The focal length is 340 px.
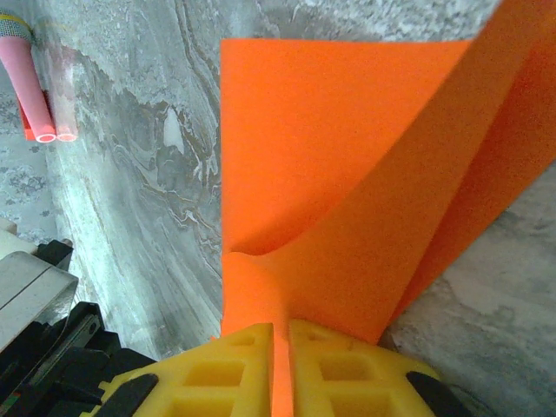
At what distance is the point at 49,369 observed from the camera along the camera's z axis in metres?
0.153

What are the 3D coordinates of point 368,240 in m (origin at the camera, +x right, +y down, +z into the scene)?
(0.019, 0.007, 0.071)

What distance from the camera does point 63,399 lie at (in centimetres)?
14.7

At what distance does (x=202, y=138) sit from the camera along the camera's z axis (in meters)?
0.127

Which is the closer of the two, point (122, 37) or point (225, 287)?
point (225, 287)

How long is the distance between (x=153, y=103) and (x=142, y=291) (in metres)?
0.130

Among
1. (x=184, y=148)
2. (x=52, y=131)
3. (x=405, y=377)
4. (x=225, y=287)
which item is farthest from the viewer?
(x=52, y=131)

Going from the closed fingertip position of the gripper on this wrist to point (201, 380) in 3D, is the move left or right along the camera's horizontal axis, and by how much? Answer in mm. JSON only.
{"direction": "left", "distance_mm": 17}

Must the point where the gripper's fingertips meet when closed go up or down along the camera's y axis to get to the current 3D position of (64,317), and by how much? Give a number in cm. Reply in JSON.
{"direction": "down", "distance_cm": 1.9}

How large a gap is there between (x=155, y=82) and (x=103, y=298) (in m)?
0.277

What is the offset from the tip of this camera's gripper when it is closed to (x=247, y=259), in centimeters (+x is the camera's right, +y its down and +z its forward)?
(-1.1, -2.0, 0.8)

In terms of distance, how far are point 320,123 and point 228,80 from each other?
1.47 inches

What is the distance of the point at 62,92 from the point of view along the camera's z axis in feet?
1.130

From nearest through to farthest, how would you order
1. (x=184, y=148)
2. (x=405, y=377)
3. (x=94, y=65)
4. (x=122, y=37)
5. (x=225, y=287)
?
(x=405, y=377)
(x=225, y=287)
(x=184, y=148)
(x=122, y=37)
(x=94, y=65)

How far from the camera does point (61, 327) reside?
0.552 ft

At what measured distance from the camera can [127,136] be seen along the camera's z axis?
0.651 feet

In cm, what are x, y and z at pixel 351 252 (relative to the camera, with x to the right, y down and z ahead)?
(1.6, 1.0, 7.4)

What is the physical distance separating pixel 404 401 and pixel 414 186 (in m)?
0.037

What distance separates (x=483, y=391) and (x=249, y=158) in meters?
0.074

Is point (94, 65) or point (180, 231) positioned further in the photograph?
point (94, 65)

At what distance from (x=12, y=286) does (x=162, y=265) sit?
0.078 meters

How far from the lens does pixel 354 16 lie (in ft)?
0.225

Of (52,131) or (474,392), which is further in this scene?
(52,131)

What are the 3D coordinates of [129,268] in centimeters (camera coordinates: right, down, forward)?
(-10.9, 4.3, 24.5)

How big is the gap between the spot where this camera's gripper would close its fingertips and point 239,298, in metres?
0.022

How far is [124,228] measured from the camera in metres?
0.238

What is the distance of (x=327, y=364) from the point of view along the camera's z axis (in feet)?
0.233
